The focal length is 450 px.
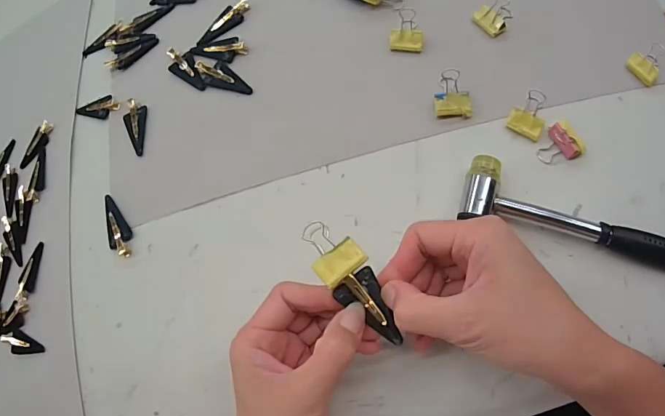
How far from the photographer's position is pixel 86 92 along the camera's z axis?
0.415m

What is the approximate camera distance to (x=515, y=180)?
30.0 cm

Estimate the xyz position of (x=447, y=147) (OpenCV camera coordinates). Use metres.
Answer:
(0.083, -0.045, 0.318)

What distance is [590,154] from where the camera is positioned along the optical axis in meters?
0.295

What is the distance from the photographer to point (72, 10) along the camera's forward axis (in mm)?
467

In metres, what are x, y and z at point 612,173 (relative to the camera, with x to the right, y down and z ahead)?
(0.210, -0.030, 0.289)

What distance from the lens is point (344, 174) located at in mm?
329

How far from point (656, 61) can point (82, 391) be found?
0.579m

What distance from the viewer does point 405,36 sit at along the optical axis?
34.0 centimetres

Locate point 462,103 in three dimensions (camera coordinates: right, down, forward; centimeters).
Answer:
(9.6, -7.8, 31.7)

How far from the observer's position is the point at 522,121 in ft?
0.992

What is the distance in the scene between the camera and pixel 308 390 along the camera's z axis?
21.7cm

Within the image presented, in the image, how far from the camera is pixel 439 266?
0.864 feet
